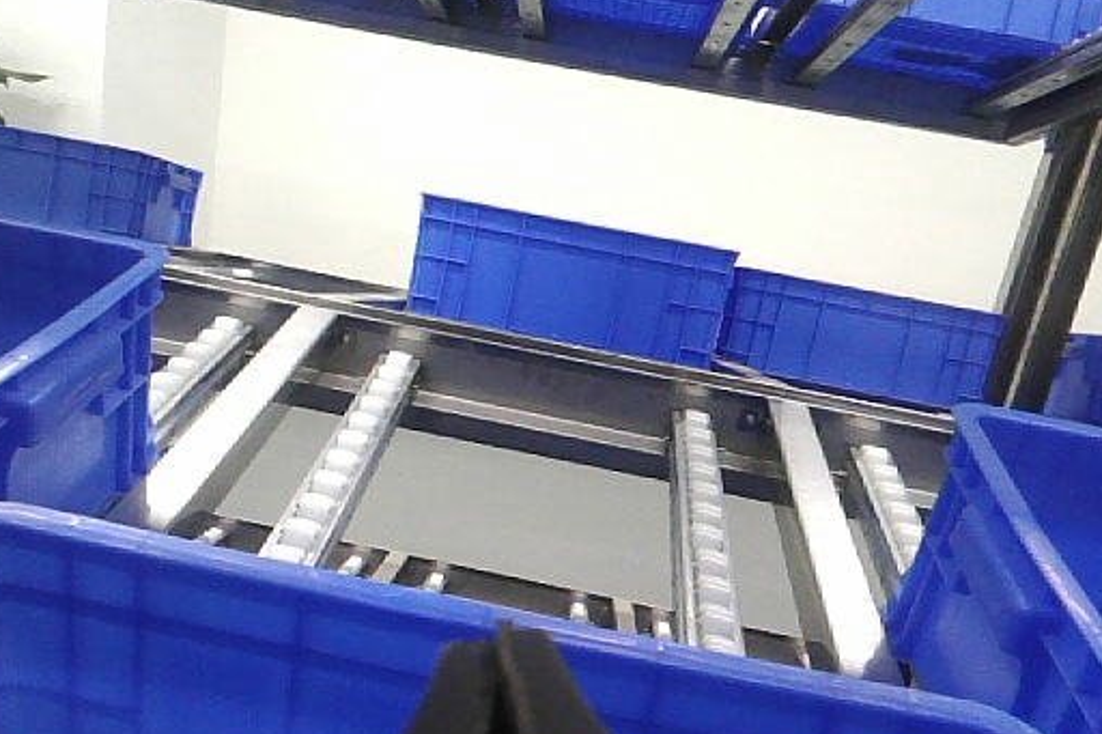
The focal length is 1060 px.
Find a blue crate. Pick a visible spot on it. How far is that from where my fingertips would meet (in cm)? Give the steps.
Where the fingertips would meet: at (504, 718), depth ≈ 11.7 cm
Blue crate: at (496, 267), depth ≈ 141.9 cm
Forward = object depth - fingertip depth = 141.9 - 11.7 = 130.2 cm
Right of the fingertips ≈ 2.2 cm
Down from the fingertips ≈ -24.6 cm
Distance = sqrt(forward^2 + right^2 + down^2) = sqrt(130.2^2 + 2.2^2 + (-24.6)^2) = 132.5 cm
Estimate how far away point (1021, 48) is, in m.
1.619
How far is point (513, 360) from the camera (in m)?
1.070
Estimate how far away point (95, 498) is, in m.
0.682
